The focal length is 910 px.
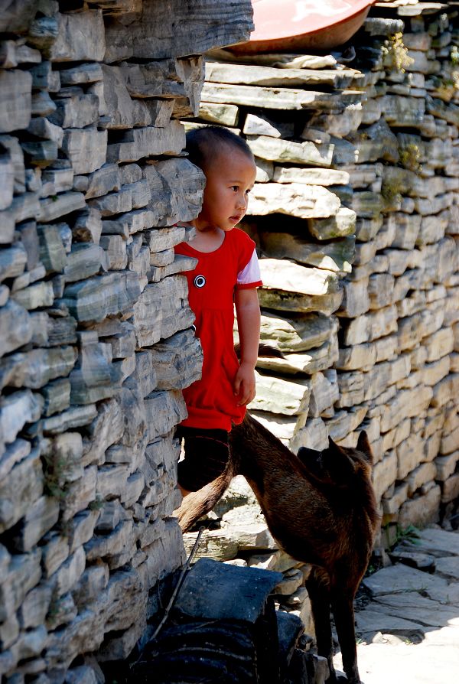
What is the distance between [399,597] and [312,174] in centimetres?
294

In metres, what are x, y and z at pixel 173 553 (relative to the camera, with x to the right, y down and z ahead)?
(-0.19, 0.71, 3.04)

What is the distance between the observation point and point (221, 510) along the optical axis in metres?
4.92

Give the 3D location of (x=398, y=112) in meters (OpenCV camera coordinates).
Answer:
(1.15, -1.56, 6.20)

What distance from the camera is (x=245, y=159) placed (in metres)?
3.15

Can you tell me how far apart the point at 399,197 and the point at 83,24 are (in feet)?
14.3

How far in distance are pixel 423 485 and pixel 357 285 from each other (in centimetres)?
259

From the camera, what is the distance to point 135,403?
2.54m

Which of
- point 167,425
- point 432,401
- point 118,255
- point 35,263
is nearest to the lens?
point 35,263

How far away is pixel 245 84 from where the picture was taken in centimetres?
506

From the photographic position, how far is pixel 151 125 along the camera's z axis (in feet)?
8.89

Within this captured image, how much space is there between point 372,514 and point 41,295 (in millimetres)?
2632

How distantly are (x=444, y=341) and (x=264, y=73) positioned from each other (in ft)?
11.5

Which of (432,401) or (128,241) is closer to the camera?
(128,241)

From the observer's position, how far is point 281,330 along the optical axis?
5094 mm

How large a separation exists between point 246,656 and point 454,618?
136 inches

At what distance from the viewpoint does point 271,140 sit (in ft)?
16.4

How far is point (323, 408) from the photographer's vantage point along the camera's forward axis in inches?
217

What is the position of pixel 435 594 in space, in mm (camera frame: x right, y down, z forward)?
(1404, 1722, 6180)

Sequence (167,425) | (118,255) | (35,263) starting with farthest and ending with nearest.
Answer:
(167,425) → (118,255) → (35,263)

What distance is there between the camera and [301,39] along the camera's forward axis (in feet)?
16.7

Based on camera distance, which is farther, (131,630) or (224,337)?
(224,337)
